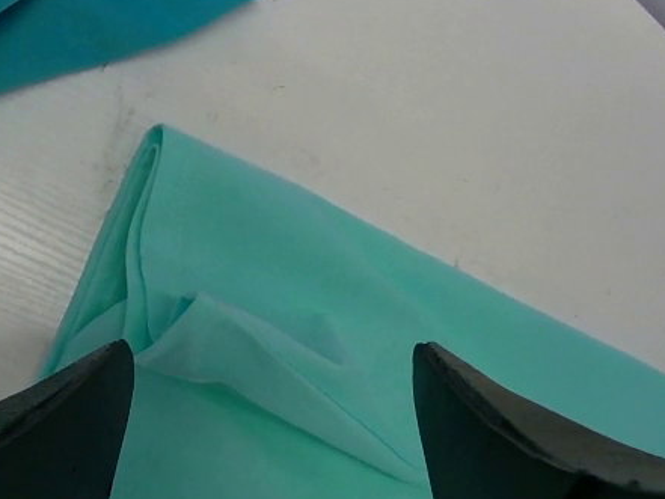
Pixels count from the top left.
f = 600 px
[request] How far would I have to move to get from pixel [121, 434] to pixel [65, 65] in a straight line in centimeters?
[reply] 16.3
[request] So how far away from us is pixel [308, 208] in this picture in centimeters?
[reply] 29.6
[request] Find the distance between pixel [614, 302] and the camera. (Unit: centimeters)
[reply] 42.7
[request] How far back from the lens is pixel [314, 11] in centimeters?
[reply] 30.9
